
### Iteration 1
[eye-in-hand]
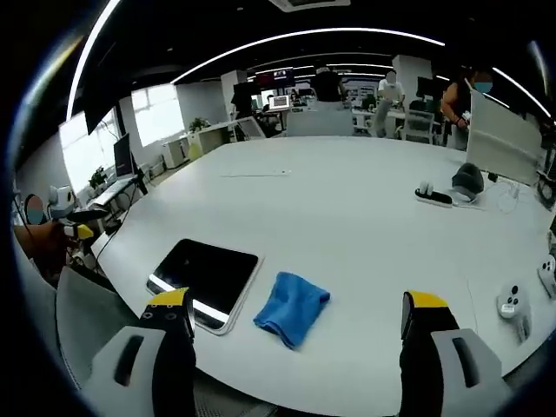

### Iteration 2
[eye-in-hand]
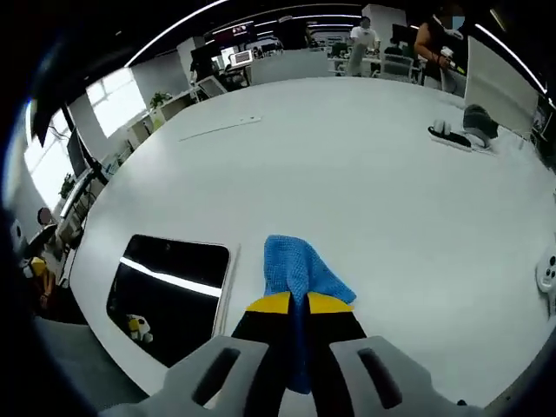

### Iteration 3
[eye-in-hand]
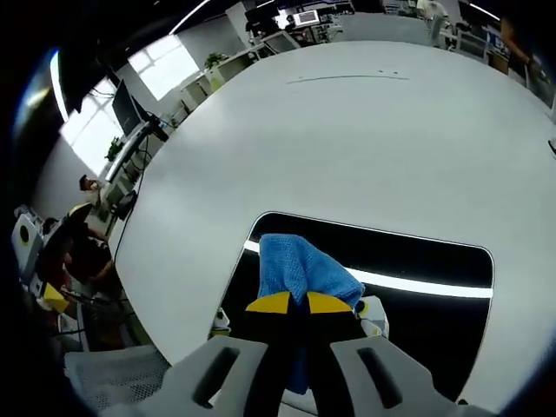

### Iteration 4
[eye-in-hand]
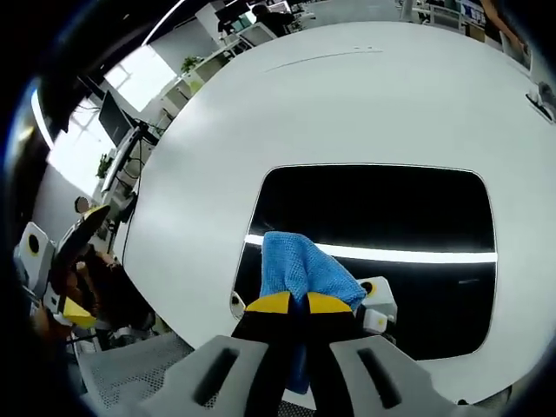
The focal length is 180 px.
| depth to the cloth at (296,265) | 11cm. |
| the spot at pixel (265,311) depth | 8cm. |
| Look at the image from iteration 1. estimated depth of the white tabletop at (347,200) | 45cm. |
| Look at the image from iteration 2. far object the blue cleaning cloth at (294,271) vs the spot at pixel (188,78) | The spot at pixel (188,78). |
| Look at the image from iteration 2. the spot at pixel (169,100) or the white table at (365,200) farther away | The spot at pixel (169,100). |
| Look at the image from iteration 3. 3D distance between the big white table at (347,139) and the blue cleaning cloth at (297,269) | 17cm. |
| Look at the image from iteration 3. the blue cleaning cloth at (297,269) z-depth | 11cm. |
